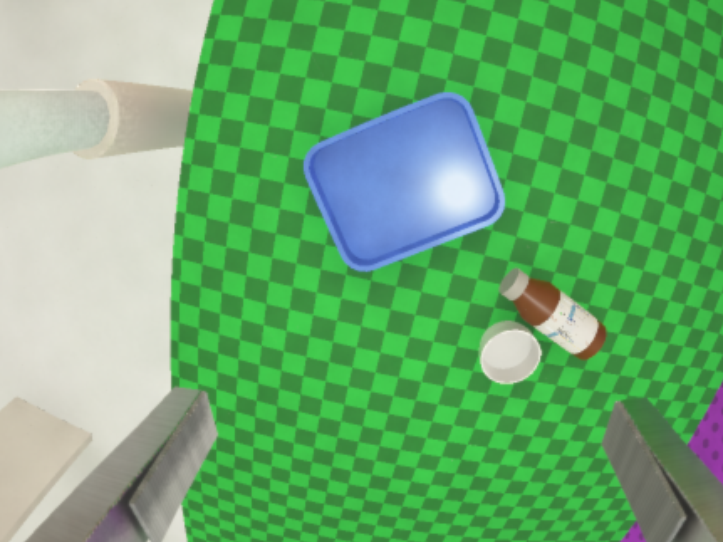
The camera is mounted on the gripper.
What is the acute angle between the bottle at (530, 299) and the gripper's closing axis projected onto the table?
35 deg.
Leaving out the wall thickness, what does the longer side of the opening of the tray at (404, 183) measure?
0.152 metres.
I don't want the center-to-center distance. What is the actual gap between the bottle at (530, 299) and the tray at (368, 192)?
0.054 metres.
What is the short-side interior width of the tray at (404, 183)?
0.119 metres.
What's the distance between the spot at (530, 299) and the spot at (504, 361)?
0.095 metres.
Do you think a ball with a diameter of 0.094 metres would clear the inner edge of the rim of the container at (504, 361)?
No.
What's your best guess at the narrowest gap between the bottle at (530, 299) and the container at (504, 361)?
0.007 metres.
